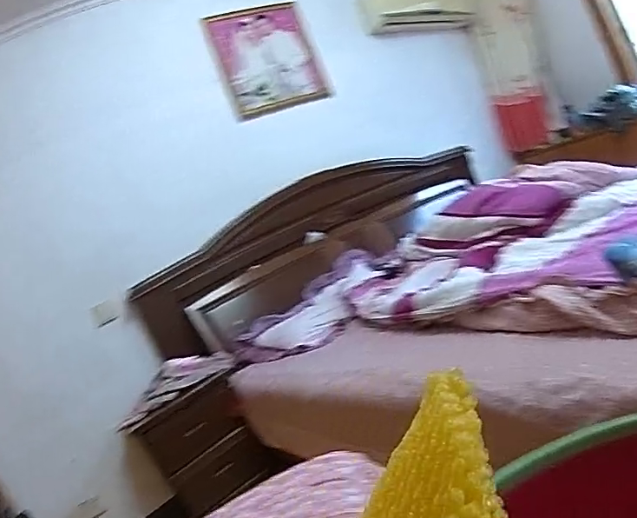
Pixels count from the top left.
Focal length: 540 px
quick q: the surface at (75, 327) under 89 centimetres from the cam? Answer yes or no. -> No
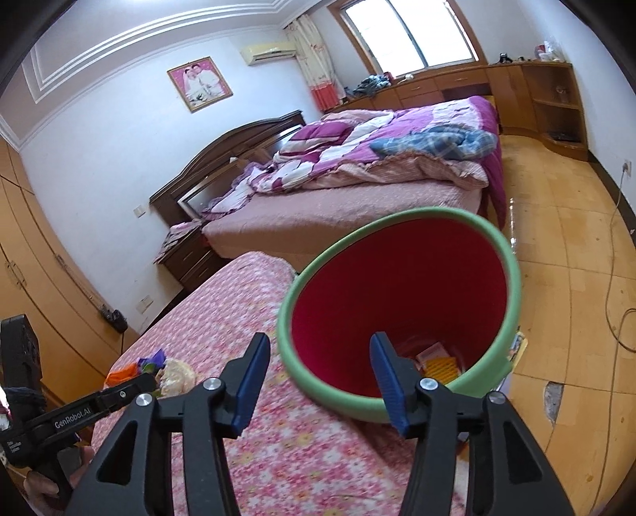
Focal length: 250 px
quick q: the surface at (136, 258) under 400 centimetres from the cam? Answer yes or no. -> Yes
